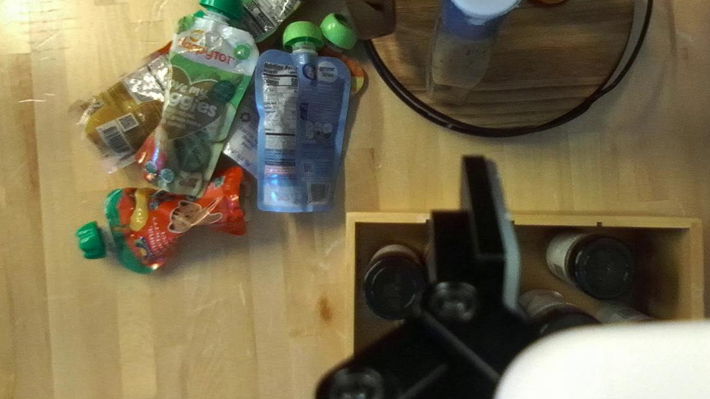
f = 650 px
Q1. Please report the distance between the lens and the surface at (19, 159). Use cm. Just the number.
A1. 57.7

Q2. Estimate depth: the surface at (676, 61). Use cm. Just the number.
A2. 54.2

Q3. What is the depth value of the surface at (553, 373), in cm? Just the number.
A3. 8.5

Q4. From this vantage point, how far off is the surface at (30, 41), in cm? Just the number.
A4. 57.4

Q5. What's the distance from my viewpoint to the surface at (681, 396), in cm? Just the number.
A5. 7.7

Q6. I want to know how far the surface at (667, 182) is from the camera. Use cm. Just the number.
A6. 54.5

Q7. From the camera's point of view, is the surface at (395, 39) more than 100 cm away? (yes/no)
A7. No.

